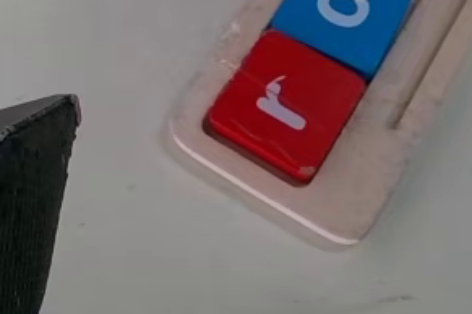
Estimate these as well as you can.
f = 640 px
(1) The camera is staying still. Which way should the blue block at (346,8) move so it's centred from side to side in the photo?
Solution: Left.
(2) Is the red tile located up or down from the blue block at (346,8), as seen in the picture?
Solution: Down.
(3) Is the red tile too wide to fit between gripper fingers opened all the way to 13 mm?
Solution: Yes.
